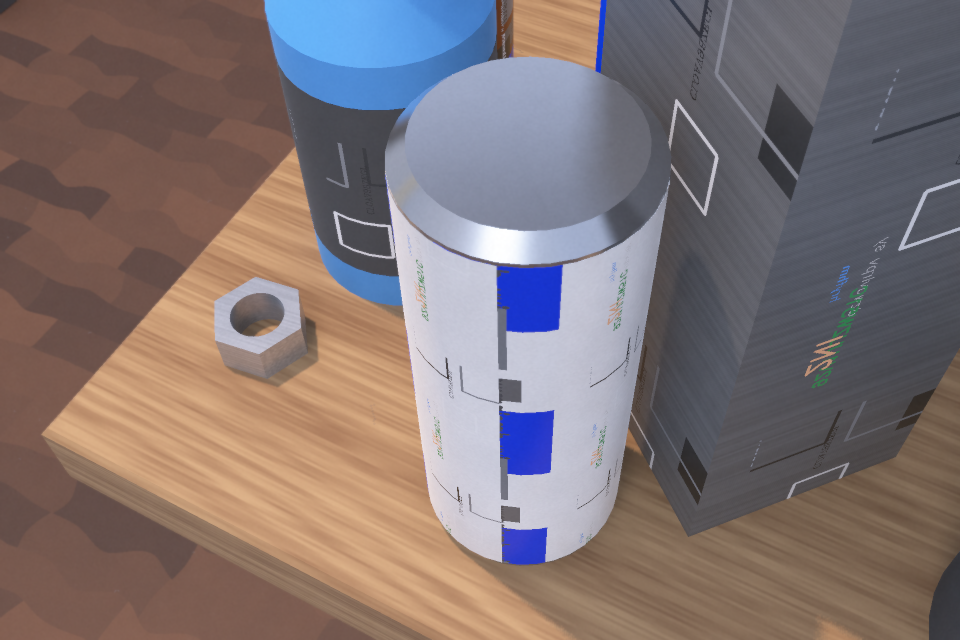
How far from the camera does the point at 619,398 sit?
0.236 m

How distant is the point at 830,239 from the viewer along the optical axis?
19.9cm

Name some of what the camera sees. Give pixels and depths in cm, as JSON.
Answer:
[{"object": "can", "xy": [525, 293], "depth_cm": 19.0}]

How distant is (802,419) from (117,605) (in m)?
0.923

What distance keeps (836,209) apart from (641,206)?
3.5 cm

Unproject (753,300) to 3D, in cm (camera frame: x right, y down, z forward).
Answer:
(5.3, -0.4, 21.0)

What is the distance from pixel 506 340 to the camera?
20.2 centimetres

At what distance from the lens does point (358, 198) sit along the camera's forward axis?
0.304 meters

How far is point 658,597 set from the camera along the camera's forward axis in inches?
11.14

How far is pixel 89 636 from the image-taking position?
3.345 ft

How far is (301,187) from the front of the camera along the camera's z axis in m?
0.374

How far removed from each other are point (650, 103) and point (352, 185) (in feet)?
0.338

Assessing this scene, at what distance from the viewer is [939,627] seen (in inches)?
10.54

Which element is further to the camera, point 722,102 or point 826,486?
point 826,486

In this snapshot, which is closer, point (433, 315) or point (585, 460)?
point (433, 315)

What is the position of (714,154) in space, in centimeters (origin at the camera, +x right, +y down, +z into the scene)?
(4.5, -3.2, 20.6)

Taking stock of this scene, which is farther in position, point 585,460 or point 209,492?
point 209,492
